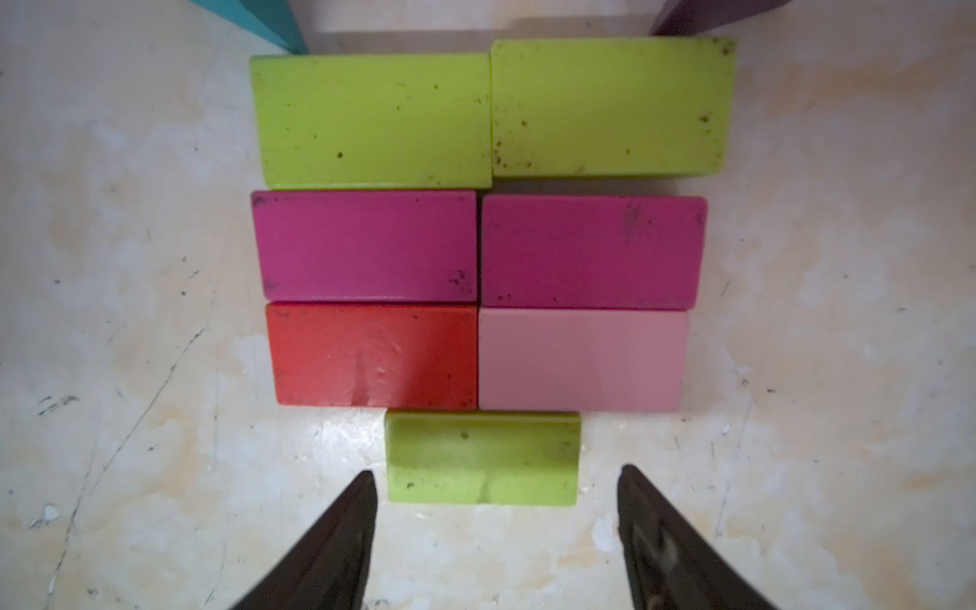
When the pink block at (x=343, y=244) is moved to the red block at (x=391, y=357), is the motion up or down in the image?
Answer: Down.
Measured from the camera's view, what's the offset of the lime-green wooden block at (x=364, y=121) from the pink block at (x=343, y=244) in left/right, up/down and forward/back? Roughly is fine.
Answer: Right 1 centimeter / up 3 centimeters / back 1 centimeter.
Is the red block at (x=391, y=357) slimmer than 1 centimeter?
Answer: No.
